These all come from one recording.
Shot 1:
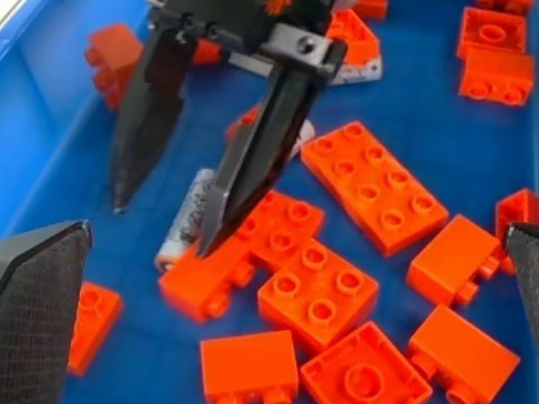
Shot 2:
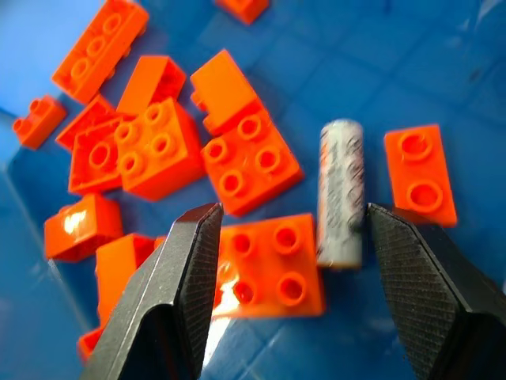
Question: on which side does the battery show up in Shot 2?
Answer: right

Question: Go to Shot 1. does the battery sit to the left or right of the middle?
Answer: left

